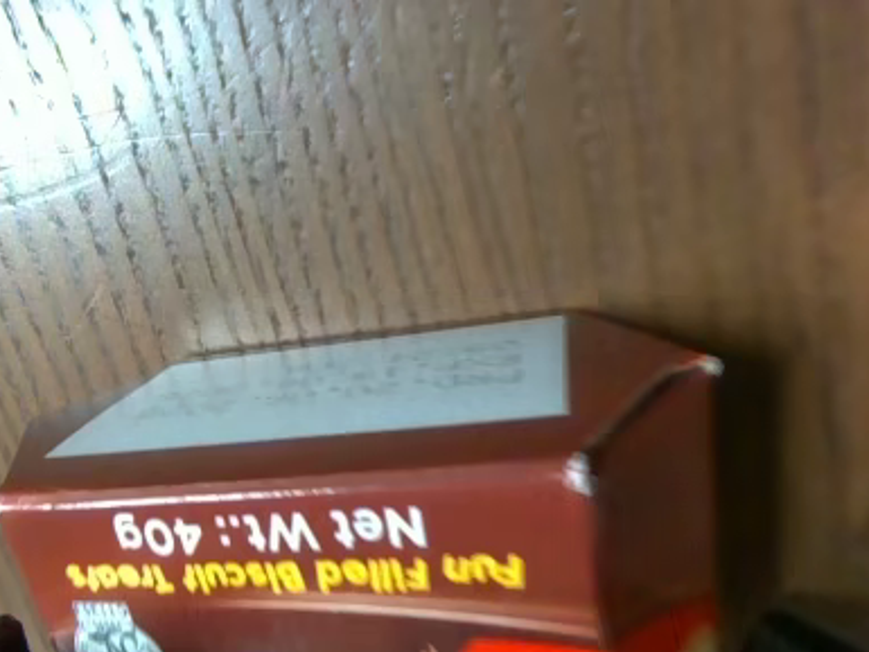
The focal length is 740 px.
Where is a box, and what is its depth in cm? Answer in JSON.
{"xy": [364, 538], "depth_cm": 6.6}
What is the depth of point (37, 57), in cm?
9.5
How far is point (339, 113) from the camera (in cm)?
8.8
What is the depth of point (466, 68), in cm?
8.3
